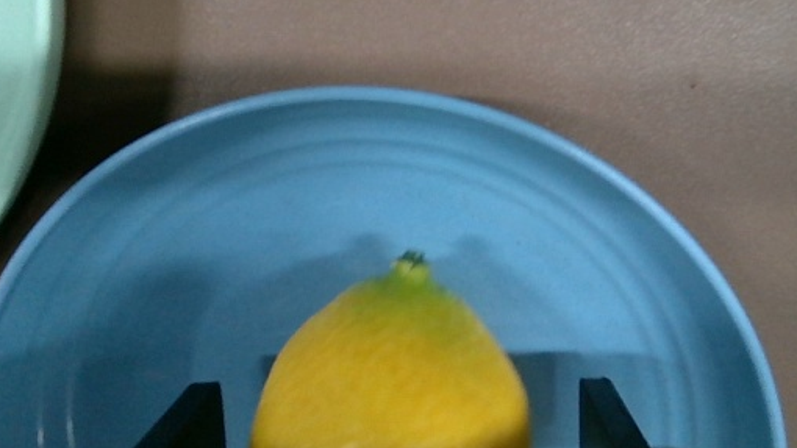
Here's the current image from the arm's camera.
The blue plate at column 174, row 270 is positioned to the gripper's left.
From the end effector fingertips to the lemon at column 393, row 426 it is 2.2 inches.
